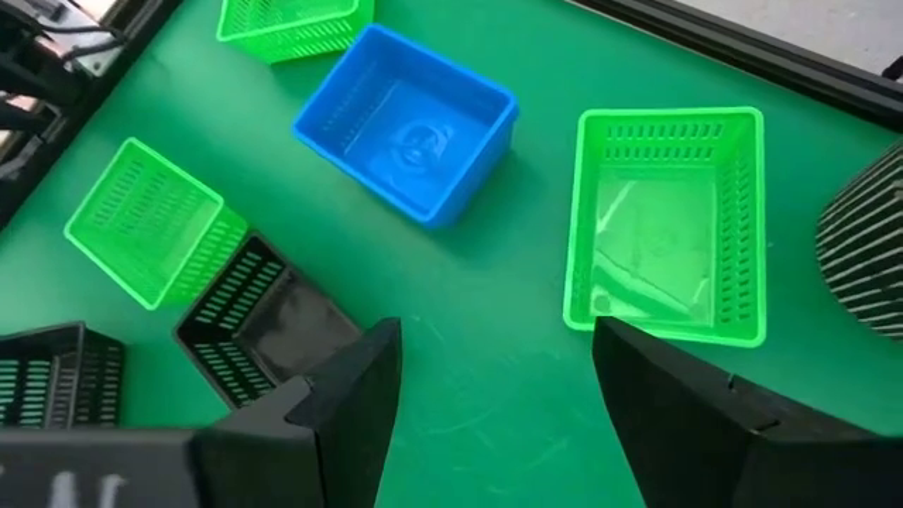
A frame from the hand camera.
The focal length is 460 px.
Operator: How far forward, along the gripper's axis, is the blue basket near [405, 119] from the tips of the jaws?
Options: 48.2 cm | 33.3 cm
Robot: 33.3 cm
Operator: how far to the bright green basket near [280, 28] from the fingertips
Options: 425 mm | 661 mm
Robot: 425 mm
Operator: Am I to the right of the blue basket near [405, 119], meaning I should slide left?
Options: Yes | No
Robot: Yes
